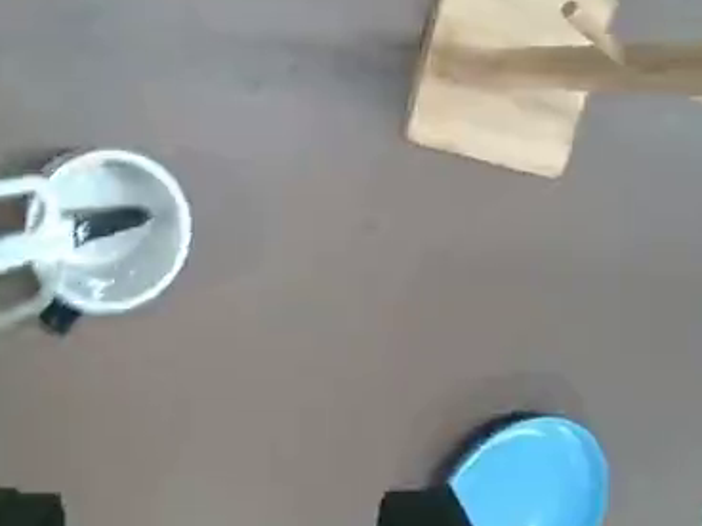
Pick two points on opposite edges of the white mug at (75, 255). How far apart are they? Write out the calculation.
True span ≈ 9.3 cm
Edge pixels: (62, 156), (83, 313)
Apparent span = √((83 - 62)² + (313 - 156)²) = 158 px
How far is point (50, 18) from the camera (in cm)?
47.2
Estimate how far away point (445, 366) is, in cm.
64.9
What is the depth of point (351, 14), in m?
0.542
